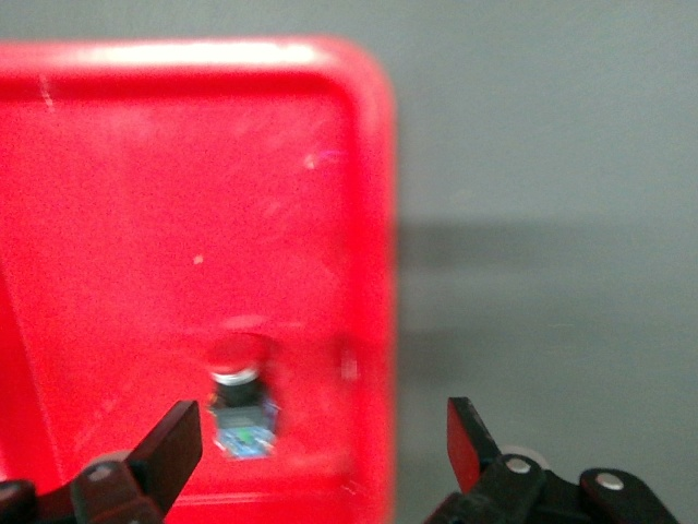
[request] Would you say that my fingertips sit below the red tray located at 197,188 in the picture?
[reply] yes
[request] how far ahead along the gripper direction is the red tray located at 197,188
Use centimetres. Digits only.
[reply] 9.4
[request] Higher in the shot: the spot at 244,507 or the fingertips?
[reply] the fingertips
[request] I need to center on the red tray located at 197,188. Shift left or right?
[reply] left
